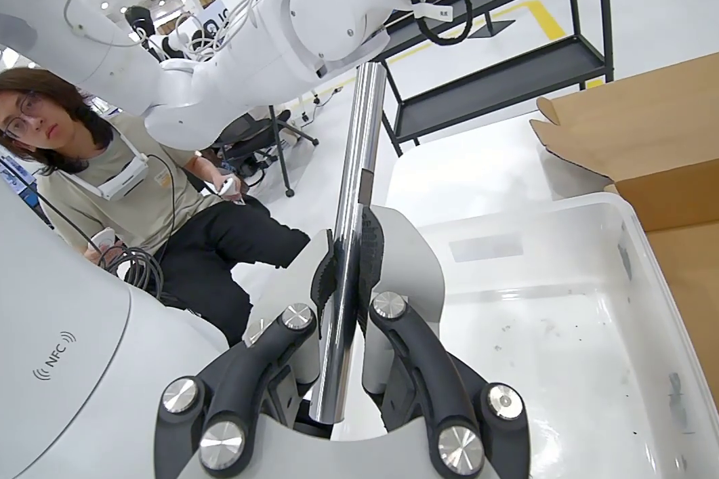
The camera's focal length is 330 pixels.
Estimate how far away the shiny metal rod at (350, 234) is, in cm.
12.2
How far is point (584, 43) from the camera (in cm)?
117.2
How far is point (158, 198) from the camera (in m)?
0.912
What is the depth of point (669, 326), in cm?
16.5
